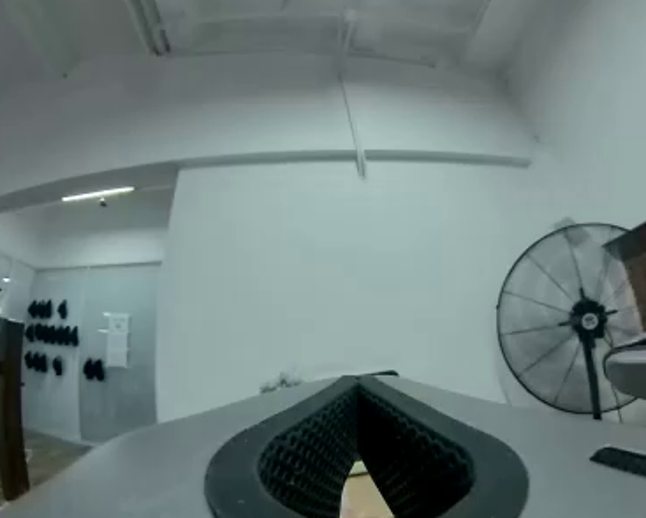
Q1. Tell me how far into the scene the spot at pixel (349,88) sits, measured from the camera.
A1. 1.534 meters

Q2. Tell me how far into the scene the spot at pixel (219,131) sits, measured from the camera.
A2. 1.395 meters

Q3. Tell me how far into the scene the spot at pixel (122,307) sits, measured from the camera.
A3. 2.812 meters

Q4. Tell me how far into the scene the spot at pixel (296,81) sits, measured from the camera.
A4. 1.551 meters

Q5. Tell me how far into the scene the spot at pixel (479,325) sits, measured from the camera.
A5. 1.146 meters

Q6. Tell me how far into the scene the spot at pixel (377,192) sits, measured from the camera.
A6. 1.347 meters

